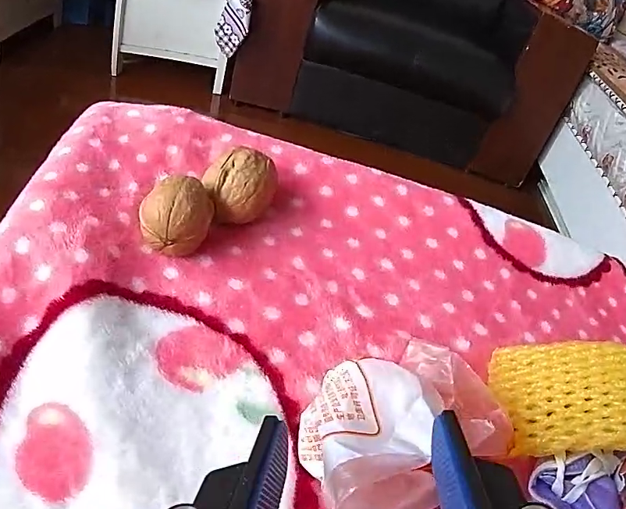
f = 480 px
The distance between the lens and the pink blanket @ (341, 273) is 22.2 cm.
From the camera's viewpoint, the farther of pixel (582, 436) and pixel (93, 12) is pixel (93, 12).
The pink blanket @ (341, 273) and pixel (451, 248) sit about 6.8 cm from each other.
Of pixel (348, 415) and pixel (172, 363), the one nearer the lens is pixel (348, 415).
